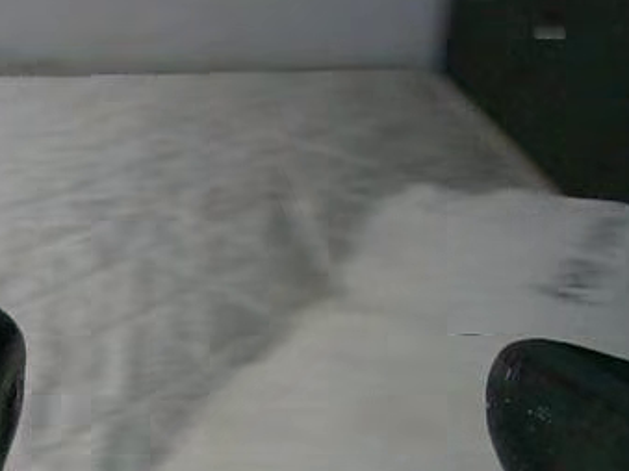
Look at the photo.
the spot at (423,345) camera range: 41.0 cm.
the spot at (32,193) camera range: 89.7 cm.
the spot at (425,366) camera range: 39.4 cm.
